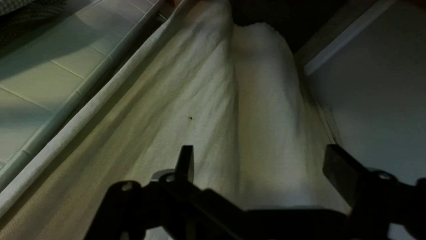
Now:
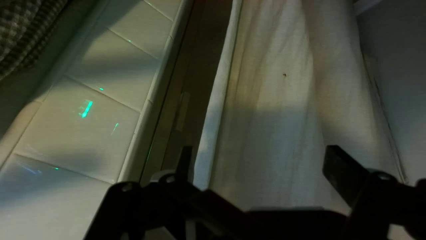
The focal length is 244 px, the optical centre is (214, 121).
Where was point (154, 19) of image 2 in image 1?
[61, 77]
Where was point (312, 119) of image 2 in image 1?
[212, 159]
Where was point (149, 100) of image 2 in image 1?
[24, 151]
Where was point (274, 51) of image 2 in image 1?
[184, 98]
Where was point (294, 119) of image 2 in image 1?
hidden
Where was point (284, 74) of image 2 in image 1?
[190, 118]
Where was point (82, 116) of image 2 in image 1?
out of view
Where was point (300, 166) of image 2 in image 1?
hidden
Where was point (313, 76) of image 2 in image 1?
[224, 118]
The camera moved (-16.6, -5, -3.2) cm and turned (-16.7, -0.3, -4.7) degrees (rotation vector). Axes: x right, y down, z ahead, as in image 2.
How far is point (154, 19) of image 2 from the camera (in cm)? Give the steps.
In image 1: (61, 77)
Lens distortion: small
Corrected for the turn = (61, 77) rotated by (16.7, 0.3, 4.7) degrees = (53, -17)
Shift in x = 53 - 154 = -101 px
Pixels from centre = 53 - 214 = -161 px
Depth = (focal length * move right - pixels from centre * move ahead) / shift = (244 * (-16.6) - (-161) * (-3.2)) / (-101) = (-4050.4 - 515.2) / (-101) = -4565.6 / (-101) = 45.2 cm
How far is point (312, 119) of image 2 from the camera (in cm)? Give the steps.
In image 1: (212, 159)
Lens distortion: small
Corrected for the turn = (212, 159) rotated by (16.7, 0.3, 4.7) degrees = (213, 87)
Shift in x = 213 - 312 = -99 px
Pixels from centre = 213 - 214 = -1 px
Depth = (focal length * move right - pixels from centre * move ahead) / shift = (244 * (-16.6) - (-1) * (-3.2)) / (-99) = (-4050.4 - 3.2) / (-99) = -4053.6 / (-99) = 40.9 cm
